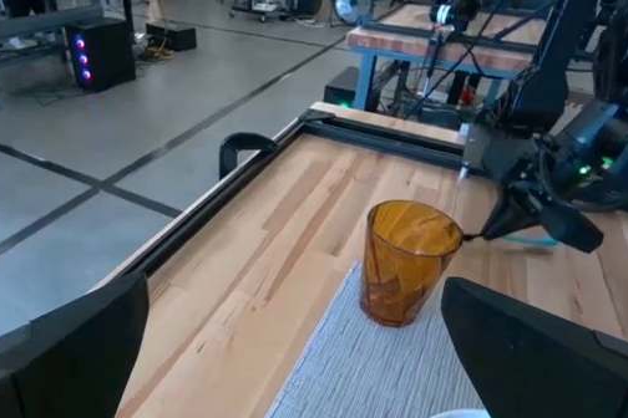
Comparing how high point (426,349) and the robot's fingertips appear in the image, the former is lower.
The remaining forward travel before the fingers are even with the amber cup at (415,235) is 31.6 centimetres.
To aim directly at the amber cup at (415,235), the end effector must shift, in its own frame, down.
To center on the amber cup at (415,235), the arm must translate right.
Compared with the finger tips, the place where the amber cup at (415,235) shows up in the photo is higher.
